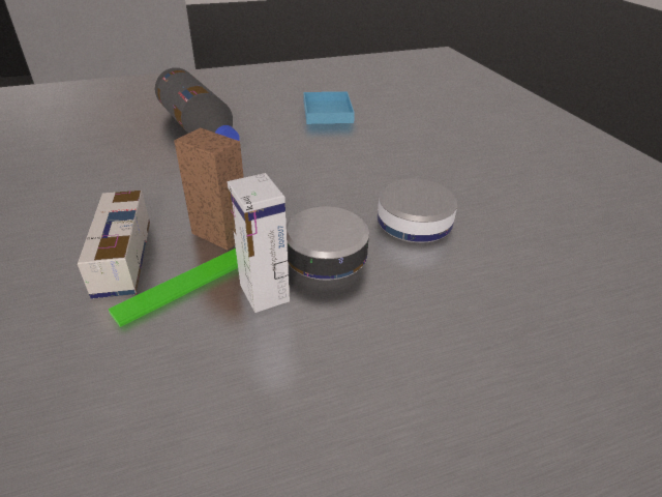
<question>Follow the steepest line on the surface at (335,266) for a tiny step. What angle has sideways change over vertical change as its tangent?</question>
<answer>0 deg.</answer>
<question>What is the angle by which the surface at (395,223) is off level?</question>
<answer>90 deg.</answer>
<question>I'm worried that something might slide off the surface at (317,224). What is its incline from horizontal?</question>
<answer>0 deg.</answer>
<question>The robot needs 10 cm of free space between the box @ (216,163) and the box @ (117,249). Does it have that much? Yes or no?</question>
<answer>No.</answer>
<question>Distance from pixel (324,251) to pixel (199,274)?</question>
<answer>12 cm.</answer>
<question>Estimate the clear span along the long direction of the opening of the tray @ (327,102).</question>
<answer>9 cm.</answer>
